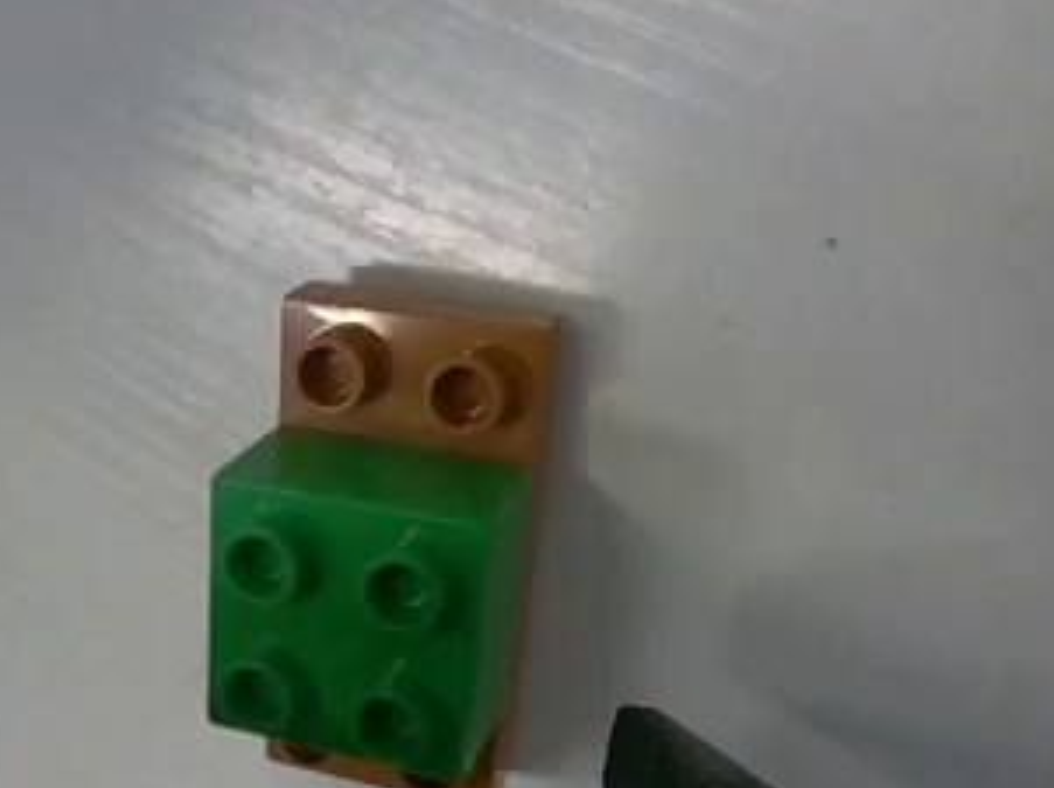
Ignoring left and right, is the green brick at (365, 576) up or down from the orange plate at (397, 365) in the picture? Down
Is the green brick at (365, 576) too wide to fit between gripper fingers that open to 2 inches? No
